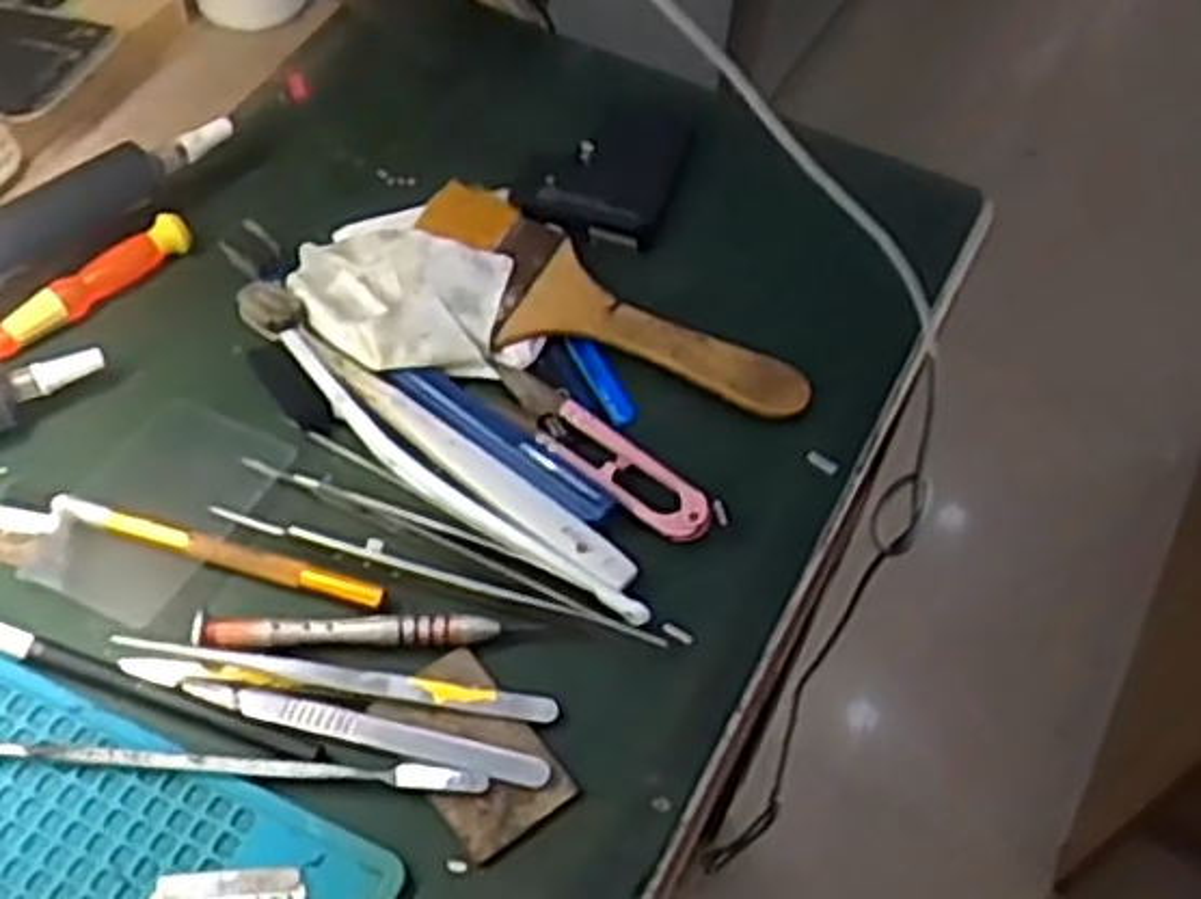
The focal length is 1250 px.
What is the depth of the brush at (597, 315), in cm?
47.7
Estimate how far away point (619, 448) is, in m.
0.440
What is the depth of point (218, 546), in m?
0.410
